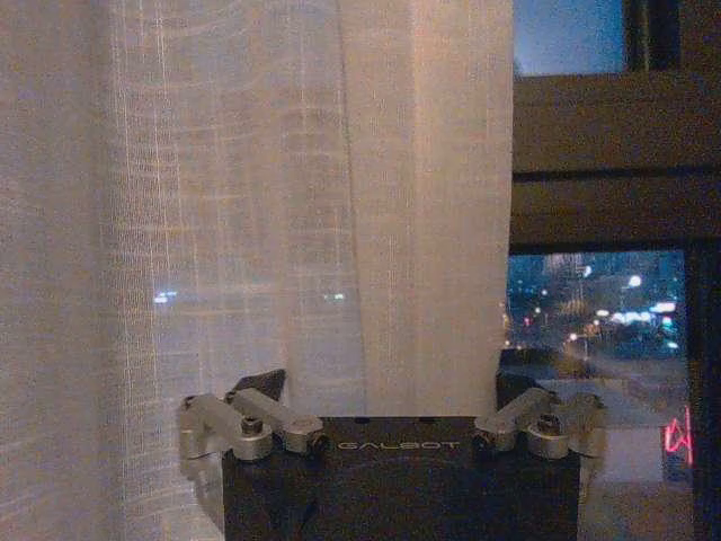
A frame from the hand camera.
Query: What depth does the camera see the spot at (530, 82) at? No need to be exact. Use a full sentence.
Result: From where the picture was taken, the spot at (530, 82) is about 29 cm away.
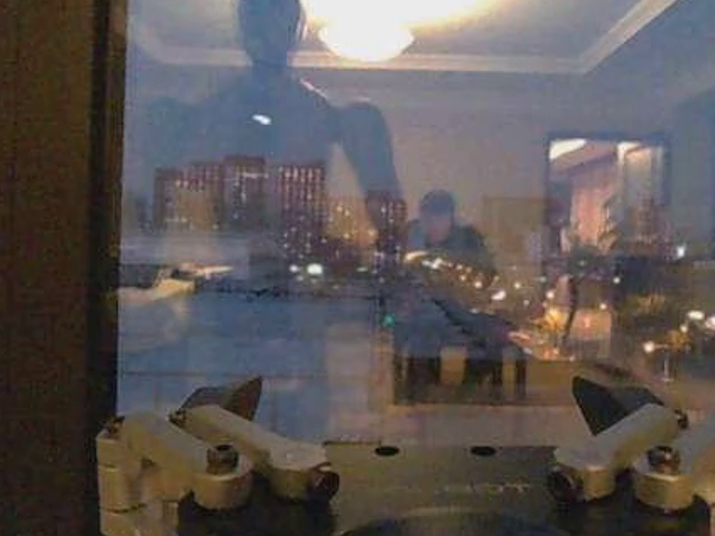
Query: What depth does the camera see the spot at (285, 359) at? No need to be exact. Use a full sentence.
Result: From where the picture was taken, the spot at (285, 359) is about 54 cm away.
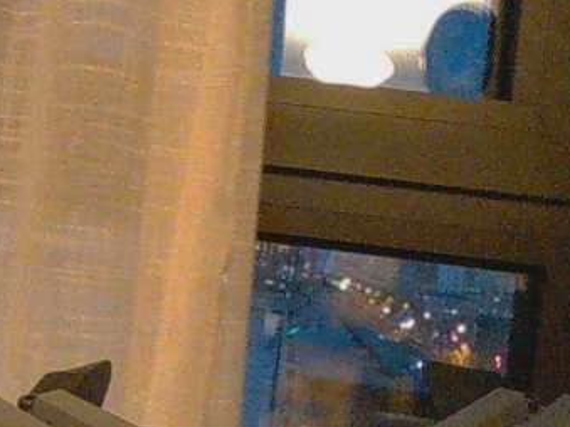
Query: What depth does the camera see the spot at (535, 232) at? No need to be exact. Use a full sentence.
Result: From where the picture was taken, the spot at (535, 232) is about 46 cm away.
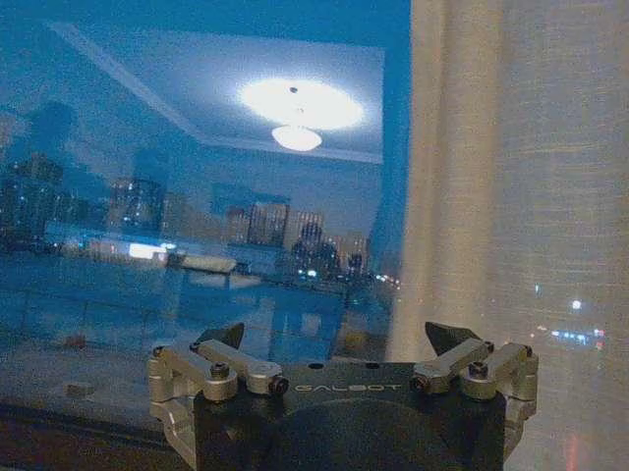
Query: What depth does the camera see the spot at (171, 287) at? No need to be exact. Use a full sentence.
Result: From where the picture was taken, the spot at (171, 287) is about 56 cm away.
